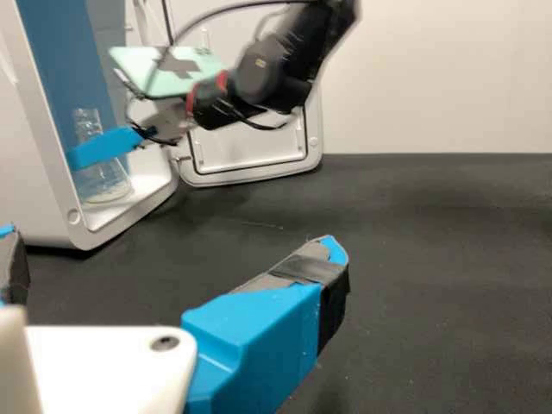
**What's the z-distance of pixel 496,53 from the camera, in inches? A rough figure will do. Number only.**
27

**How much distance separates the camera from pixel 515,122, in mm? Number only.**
722

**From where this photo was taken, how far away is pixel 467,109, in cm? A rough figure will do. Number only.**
73

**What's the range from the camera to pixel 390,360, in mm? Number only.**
297

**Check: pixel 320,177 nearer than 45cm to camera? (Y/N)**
N

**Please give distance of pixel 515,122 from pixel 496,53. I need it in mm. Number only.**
132

